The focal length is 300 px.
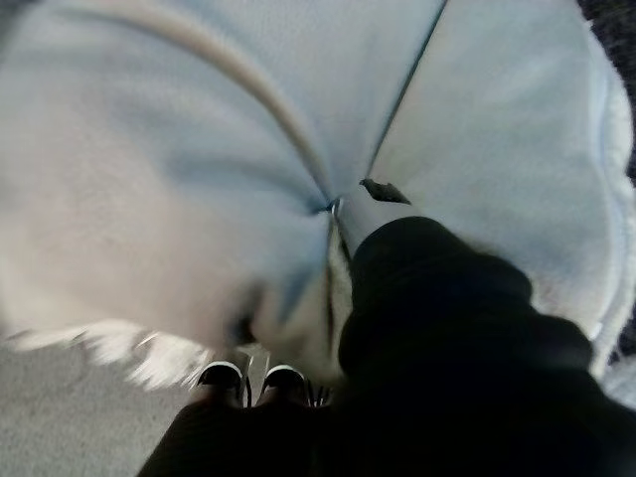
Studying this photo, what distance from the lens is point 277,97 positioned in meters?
0.098

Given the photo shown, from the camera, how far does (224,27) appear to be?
92mm

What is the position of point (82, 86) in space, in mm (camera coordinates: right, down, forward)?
(-68, -46, 89)

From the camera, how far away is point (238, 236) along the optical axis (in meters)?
0.090

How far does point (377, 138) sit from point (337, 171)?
0.062 feet

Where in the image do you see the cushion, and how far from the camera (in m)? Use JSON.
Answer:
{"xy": [150, 199], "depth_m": 0.091}

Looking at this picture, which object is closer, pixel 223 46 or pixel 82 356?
pixel 223 46

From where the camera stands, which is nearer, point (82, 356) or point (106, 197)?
point (106, 197)

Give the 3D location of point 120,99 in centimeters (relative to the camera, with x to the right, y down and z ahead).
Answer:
(-5.7, -4.2, 9.0)

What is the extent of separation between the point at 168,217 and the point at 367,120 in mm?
72

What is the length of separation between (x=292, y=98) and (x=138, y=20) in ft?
0.162

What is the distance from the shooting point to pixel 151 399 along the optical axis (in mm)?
335

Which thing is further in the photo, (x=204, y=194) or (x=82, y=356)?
(x=82, y=356)

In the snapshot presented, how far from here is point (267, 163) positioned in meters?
0.097

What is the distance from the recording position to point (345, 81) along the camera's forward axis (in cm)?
10.3

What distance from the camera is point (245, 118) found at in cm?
9.6

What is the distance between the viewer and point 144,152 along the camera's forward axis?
0.090 m
